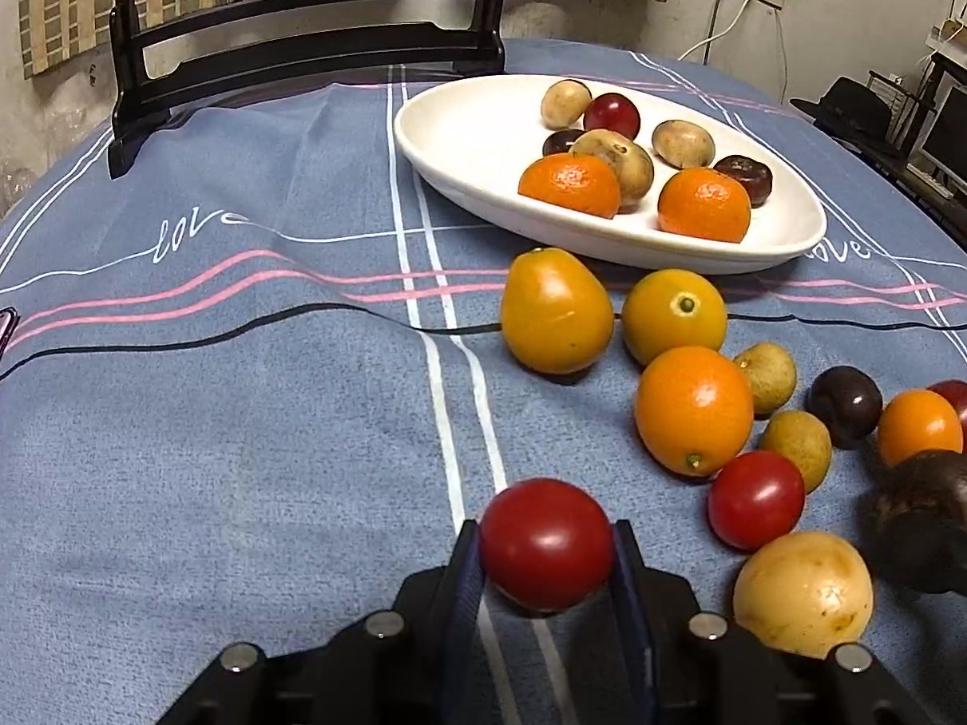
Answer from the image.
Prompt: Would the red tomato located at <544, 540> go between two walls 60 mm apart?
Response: Yes

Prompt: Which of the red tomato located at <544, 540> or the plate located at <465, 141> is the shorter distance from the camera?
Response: The red tomato

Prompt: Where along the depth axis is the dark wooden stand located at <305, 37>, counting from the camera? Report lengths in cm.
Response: ~30.1 cm

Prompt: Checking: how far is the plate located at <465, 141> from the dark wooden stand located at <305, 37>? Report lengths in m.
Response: ~0.231 m

